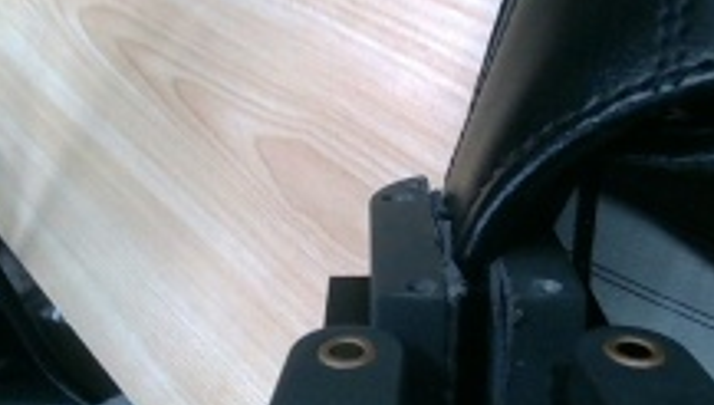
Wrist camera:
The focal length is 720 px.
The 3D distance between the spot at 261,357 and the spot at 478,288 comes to 19.0 centimetres.
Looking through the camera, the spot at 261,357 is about 26.6 centimetres away.
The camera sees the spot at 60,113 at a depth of 36.2 centimetres.
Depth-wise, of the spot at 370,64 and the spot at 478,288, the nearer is the spot at 478,288.
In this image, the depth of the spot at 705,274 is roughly 17.7 centimetres.
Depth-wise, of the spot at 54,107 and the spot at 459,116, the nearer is the spot at 459,116.
